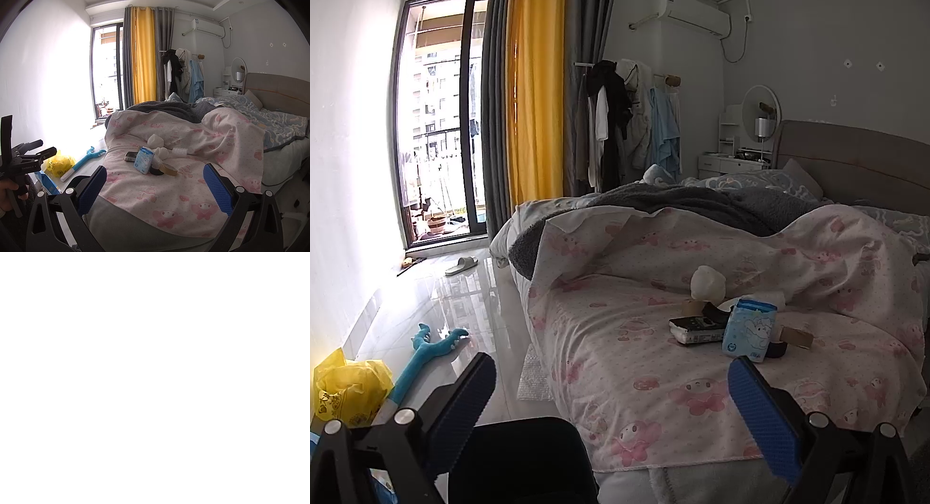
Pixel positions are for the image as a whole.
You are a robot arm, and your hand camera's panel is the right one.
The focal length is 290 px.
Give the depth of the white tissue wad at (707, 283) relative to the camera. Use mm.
It's roughly 458 millimetres from the lens.
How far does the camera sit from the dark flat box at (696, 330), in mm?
Estimated at 359 millimetres.
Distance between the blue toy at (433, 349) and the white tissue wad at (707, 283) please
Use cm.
That's roughly 101.5 centimetres.
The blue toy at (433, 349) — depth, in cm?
It's 90.2 centimetres away.
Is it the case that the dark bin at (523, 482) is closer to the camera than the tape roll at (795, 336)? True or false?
false
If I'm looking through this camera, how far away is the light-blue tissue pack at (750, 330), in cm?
The light-blue tissue pack at (750, 330) sits about 32.5 centimetres away.
